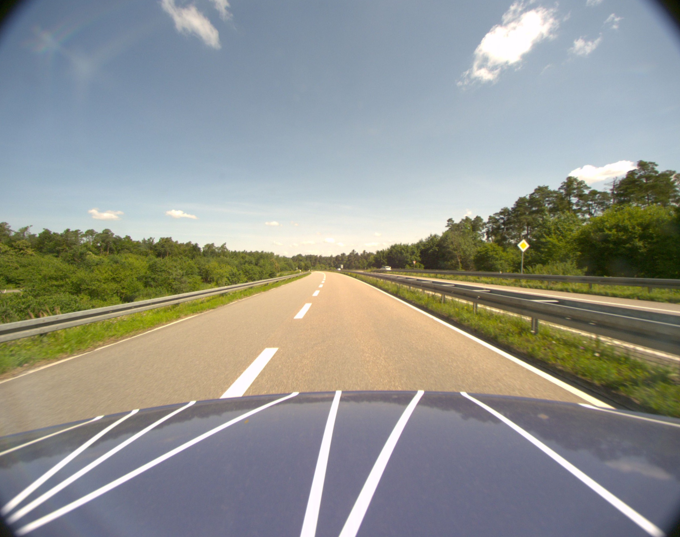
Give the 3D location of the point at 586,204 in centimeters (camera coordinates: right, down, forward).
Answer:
(5786, -1492, 5712)

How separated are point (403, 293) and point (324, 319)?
21.1 feet

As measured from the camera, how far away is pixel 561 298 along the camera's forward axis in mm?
10212

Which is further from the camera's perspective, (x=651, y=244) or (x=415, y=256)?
(x=415, y=256)

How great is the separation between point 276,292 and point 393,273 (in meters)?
27.8

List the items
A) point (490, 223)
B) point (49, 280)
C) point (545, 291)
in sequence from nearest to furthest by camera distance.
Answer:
point (545, 291)
point (49, 280)
point (490, 223)

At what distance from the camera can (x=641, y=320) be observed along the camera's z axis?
6.33m

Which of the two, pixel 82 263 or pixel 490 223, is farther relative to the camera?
pixel 490 223

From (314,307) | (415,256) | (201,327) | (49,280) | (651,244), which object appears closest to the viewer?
(201,327)

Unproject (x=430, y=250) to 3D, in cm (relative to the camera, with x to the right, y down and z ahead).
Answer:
(2622, -524, 7030)

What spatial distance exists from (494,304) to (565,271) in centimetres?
1461

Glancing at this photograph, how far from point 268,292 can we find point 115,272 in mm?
43115

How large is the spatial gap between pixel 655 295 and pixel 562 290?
3244 millimetres

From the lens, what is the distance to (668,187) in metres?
36.1

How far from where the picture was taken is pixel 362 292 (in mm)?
15391

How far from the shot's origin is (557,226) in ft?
121

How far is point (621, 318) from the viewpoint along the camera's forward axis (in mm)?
6535

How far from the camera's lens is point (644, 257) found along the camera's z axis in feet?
73.1

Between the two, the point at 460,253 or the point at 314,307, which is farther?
the point at 460,253

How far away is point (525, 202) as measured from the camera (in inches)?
2564

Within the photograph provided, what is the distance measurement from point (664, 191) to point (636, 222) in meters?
27.4

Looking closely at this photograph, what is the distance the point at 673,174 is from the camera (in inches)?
1758

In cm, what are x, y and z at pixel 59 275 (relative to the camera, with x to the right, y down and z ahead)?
(-3992, 94, 3453)
